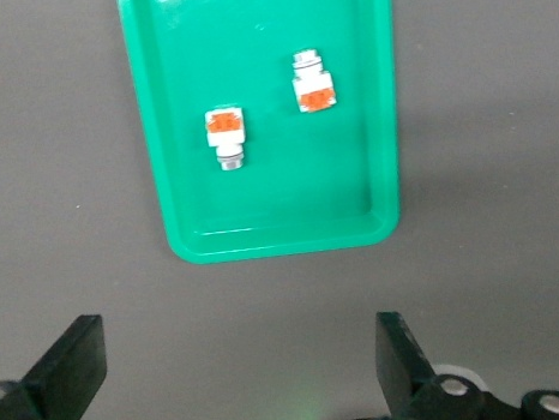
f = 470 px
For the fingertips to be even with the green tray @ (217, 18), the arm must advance 33.6 cm.
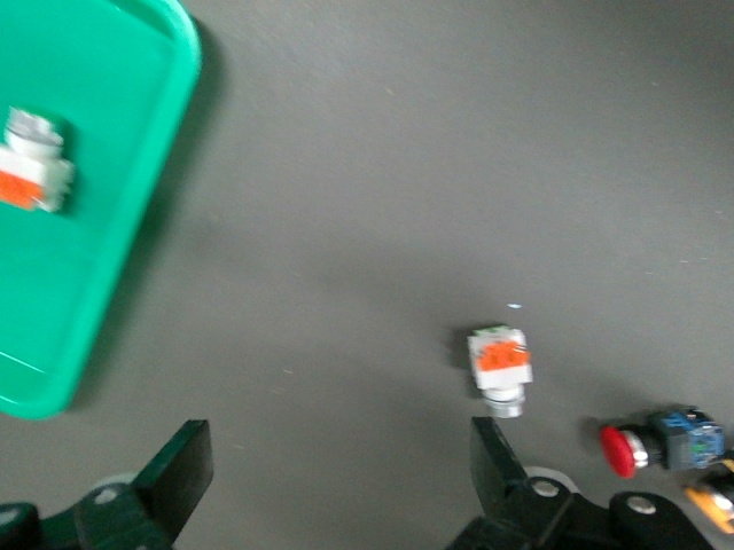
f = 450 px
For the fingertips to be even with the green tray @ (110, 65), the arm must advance 14.5 cm.
